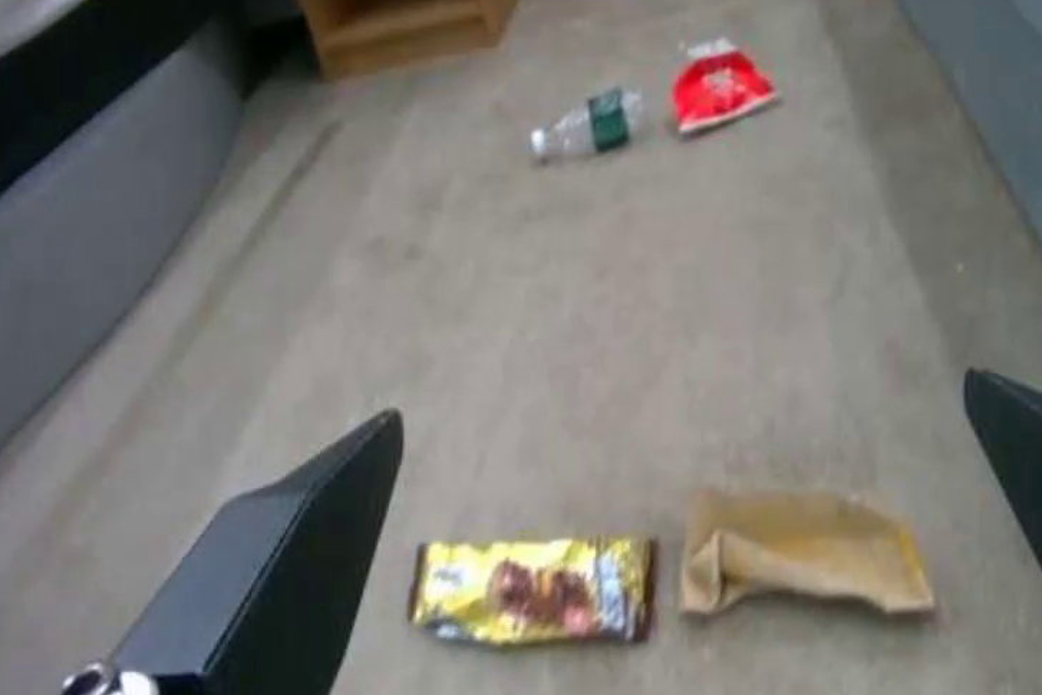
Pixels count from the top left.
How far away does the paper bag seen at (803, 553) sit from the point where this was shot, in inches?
approx. 20.2 inches

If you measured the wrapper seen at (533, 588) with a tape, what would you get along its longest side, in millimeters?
approx. 198 millimeters

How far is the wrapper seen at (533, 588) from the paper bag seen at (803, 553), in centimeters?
approx. 21.4 centimeters

